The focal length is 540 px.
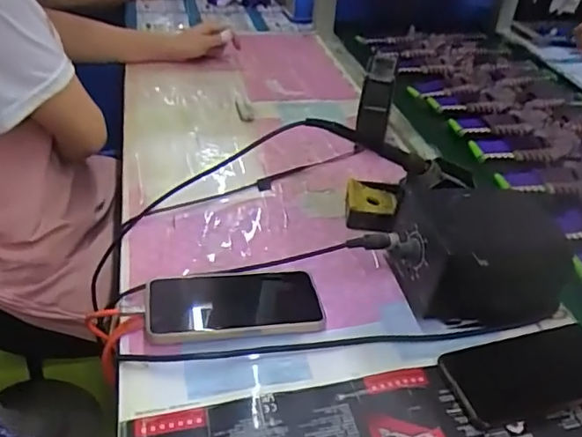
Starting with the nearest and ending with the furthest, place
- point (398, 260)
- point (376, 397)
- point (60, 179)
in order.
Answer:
point (376, 397) < point (398, 260) < point (60, 179)

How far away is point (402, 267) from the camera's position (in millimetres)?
552

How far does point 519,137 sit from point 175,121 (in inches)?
20.12

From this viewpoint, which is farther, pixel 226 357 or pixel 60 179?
pixel 60 179

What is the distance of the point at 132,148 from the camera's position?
777mm

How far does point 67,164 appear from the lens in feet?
2.57

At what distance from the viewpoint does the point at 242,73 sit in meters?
0.97

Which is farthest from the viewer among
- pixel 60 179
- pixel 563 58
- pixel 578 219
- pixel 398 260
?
pixel 563 58

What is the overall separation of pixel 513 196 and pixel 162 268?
1.287 ft

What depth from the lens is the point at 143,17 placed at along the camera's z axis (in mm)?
1156

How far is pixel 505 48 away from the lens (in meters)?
1.14

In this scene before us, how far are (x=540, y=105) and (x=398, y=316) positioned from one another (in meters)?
0.55

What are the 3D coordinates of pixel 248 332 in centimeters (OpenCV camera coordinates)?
(-3.8, 10.3, 48.9)

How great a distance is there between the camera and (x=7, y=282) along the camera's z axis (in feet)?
2.32

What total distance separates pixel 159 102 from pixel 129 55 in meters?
0.20

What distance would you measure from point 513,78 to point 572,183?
32.5 centimetres

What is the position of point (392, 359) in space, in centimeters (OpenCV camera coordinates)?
(9.1, 12.7, 48.9)

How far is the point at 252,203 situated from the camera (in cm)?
65.5

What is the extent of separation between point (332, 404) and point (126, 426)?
0.549ft

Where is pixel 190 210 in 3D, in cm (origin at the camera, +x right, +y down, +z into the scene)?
(-12.0, -1.0, 64.8)

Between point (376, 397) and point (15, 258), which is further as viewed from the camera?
point (15, 258)

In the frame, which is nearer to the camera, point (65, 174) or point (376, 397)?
point (376, 397)

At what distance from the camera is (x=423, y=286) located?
0.51 metres
